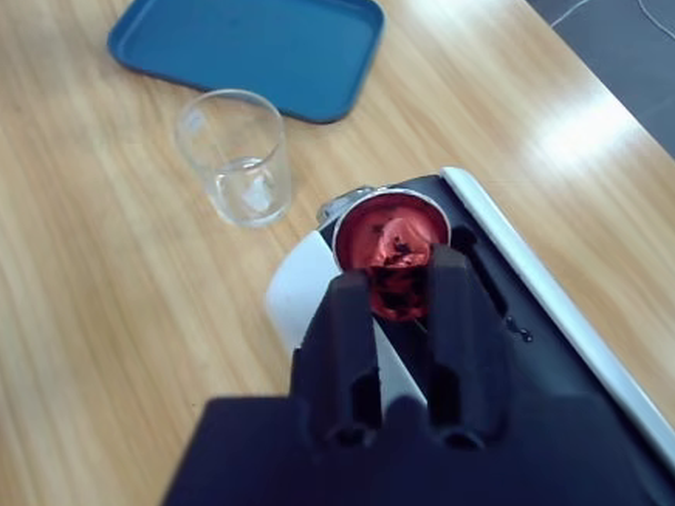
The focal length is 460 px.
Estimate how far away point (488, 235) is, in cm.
16.1
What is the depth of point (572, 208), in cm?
42.7
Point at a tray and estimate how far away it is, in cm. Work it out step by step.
Location: (215, 20)
Opposite edges: (135, 0), (367, 67)
Span in pixels = sqrt((367 - 135)**2 + (67 - 0)**2) = 241 px
True span ~ 23.8 cm
Depth = focal length * true span / span in pixels = 460 * 23.8 / 241 = 45.4 cm
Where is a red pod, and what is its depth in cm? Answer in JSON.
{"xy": [387, 232], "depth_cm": 12.1}
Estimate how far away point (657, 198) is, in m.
0.44
